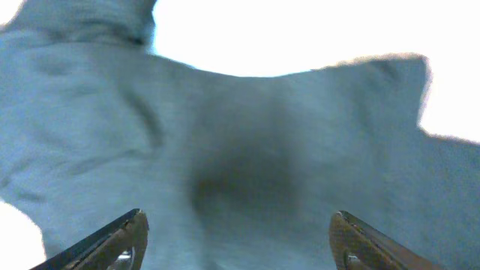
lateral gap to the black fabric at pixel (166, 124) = 53 mm left
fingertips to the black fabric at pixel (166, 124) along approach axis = 93 mm
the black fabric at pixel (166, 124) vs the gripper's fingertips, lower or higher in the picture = higher
